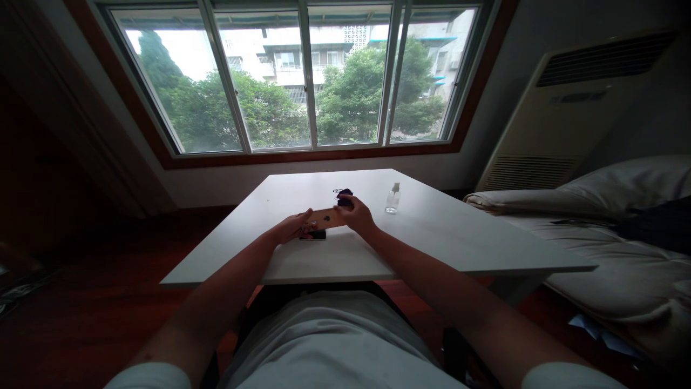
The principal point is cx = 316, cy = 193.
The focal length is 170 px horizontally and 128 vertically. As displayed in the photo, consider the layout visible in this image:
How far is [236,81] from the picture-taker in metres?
5.61

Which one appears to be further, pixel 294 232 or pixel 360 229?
pixel 294 232

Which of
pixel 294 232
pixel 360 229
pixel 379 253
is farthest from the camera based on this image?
pixel 294 232

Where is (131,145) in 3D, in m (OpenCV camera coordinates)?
(-1.897, -0.656, 1.727)

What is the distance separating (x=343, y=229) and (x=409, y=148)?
195.1 cm

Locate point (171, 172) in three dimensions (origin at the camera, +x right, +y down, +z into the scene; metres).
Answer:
(-1.705, -0.326, 1.988)

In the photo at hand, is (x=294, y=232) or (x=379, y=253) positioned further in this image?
(x=294, y=232)

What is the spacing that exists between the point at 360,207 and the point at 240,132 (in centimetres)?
171.5

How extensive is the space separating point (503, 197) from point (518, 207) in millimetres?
164

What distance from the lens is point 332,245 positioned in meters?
0.45

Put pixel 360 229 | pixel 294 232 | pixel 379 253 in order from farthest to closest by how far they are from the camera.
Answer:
pixel 294 232 > pixel 360 229 > pixel 379 253

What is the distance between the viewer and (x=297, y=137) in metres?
7.80

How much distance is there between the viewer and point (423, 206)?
0.62 meters

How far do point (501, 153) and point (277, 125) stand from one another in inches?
324.35

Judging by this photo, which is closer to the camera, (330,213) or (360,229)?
(360,229)

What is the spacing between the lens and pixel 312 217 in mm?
481

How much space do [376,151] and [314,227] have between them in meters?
1.78

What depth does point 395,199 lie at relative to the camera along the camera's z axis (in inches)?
23.20

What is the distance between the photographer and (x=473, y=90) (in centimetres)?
162.0

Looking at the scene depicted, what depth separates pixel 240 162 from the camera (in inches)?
74.47

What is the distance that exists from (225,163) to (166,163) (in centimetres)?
62.2

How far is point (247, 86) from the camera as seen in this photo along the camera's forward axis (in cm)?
575.7

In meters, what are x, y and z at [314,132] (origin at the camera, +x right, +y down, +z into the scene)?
(-0.013, -0.807, 1.689)
